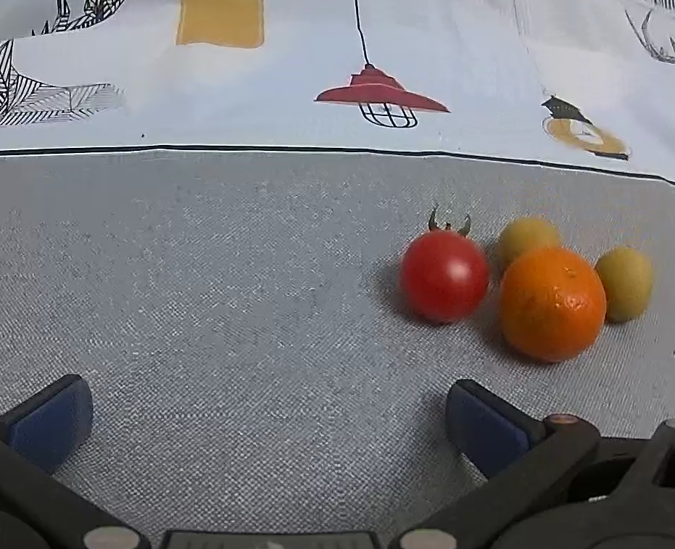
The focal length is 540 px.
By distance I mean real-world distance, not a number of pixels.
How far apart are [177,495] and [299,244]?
0.108m

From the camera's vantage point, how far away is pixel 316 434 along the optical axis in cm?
14.3

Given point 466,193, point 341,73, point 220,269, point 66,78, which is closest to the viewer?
point 220,269

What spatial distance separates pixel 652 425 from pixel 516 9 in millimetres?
357

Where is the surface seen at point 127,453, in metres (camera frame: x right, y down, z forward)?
(-0.054, 0.048, 0.129)

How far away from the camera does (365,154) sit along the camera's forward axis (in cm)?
26.1

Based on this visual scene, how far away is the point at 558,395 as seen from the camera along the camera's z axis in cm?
16.5

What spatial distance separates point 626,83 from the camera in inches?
15.42

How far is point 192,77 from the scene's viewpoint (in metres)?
0.298

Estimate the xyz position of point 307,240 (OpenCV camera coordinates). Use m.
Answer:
(-0.011, -0.013, 0.207)

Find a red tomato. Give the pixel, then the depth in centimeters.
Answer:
(444, 277), 17.6 centimeters

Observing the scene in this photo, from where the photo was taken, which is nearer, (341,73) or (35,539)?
(35,539)

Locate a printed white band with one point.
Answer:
(216, 9)

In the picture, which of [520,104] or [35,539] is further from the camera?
[520,104]

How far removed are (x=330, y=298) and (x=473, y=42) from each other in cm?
28.2

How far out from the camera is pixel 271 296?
0.594 feet

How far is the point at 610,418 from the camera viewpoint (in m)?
0.160

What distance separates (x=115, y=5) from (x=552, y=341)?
0.349 m

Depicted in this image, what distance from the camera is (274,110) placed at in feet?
0.930
